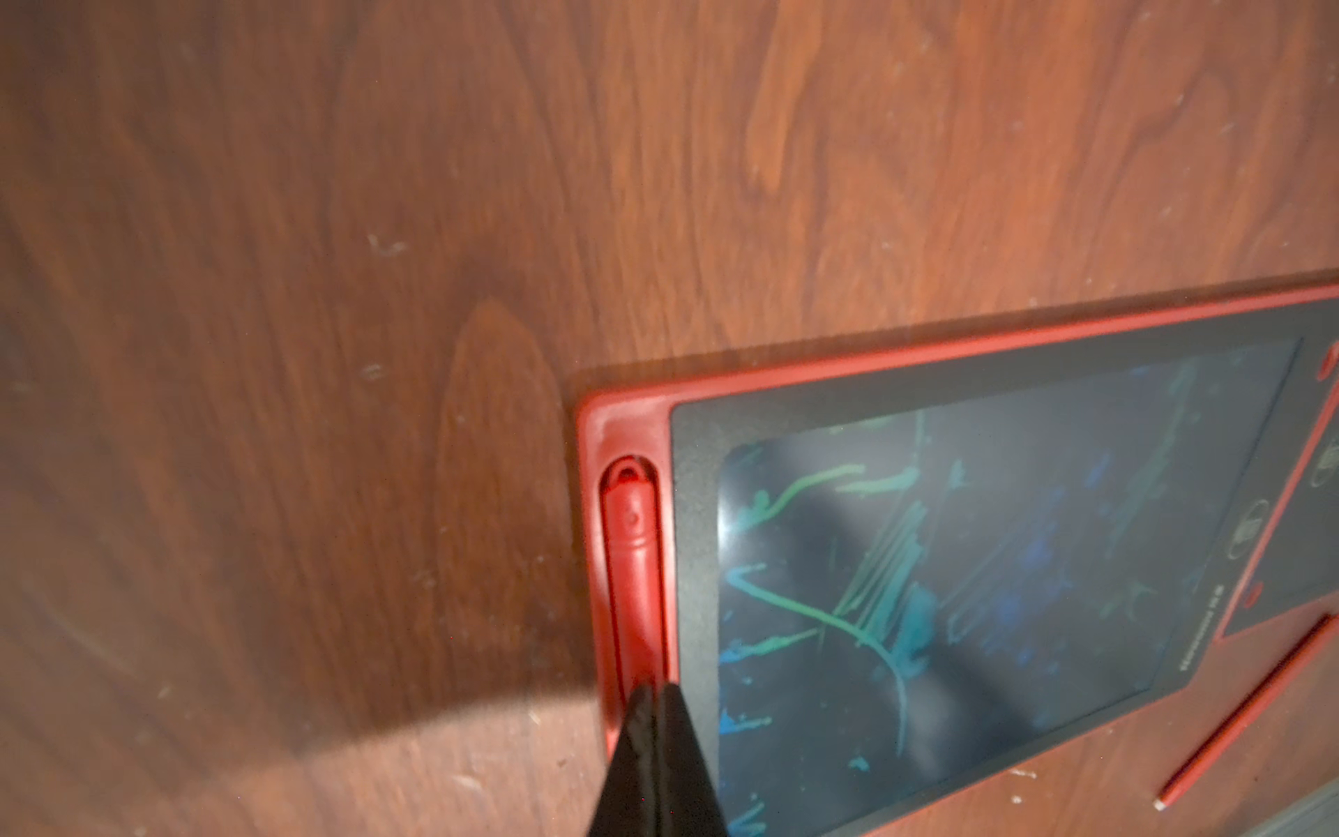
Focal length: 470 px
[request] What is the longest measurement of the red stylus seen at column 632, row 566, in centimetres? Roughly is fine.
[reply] 4
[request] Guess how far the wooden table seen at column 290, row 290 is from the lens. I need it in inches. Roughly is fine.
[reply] 2
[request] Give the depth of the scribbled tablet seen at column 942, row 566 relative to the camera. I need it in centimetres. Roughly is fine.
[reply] 11
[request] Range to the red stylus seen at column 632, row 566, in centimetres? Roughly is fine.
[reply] 8
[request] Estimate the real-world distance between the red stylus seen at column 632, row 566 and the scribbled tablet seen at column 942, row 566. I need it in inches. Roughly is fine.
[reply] 3
